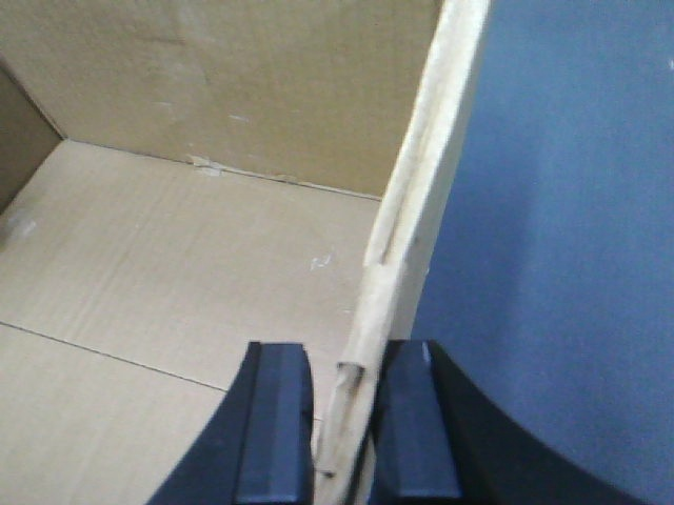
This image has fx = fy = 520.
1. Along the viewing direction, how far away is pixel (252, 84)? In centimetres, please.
29.6
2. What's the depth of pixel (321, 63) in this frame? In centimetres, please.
26.7
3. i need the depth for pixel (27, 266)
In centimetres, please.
35.6
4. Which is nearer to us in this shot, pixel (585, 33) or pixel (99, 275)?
pixel (99, 275)
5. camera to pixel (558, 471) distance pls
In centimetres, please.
6.7
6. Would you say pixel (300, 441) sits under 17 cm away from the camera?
yes
